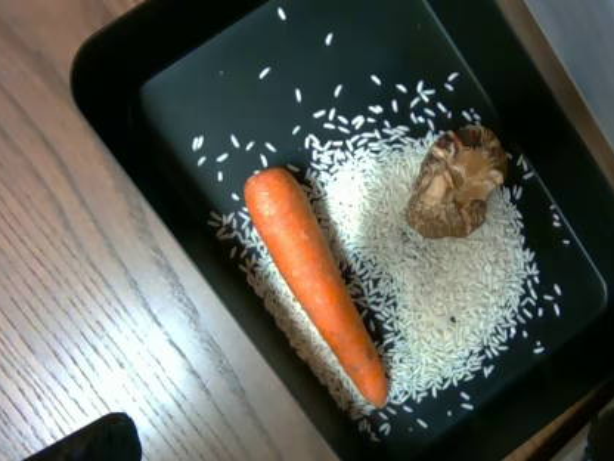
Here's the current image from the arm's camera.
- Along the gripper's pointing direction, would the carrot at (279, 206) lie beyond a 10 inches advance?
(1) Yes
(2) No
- 2
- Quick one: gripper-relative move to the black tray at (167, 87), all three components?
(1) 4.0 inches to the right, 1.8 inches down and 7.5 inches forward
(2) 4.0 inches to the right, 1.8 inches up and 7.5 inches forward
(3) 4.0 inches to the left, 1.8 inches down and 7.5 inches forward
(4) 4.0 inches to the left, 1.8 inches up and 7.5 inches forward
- 4
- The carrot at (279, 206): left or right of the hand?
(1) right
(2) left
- 2
